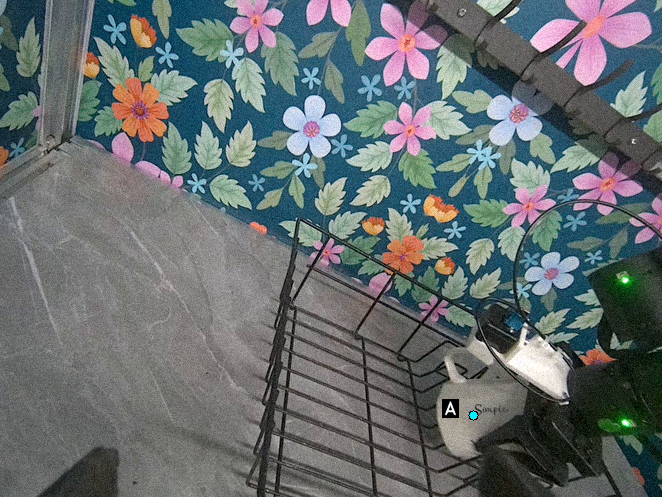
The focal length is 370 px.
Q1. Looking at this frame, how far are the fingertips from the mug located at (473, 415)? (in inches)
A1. Approx. 14.9 inches.

